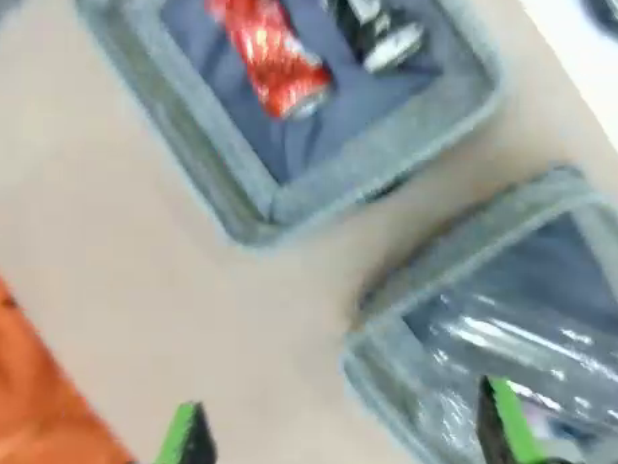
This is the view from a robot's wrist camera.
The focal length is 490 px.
In the depth comparison of the surface at <36, 400> and the basket located at <243, 201>, the closer one is the basket located at <243, 201>.
distance from the basket located at <243, 201> to the surface at <36, 400> is roughly 429mm
From the lens, the surface at <328, 125> is about 386mm away.
From the lens, the surface at <59, 283> is about 495mm away.
Between the surface at <415, 285> and the surface at <26, 88>, the one that comes first in depth is the surface at <415, 285>.
The surface at <481, 139> sits 366mm from the camera.
The segment joining the surface at <26, 88> and the surface at <59, 283> has a length of 221mm.
